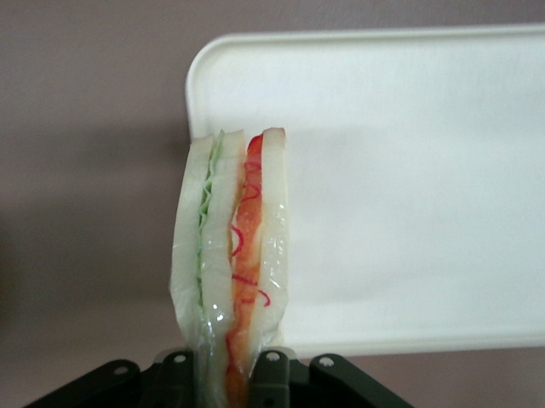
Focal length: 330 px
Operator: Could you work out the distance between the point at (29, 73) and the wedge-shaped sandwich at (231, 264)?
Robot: The actual distance between the point at (29, 73) and the wedge-shaped sandwich at (231, 264) is close to 22.4cm.
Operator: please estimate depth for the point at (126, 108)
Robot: The point at (126, 108) sits 24.2cm from the camera.
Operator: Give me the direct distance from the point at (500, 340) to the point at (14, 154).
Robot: The distance from the point at (500, 340) to the point at (14, 154) is 45.9cm.
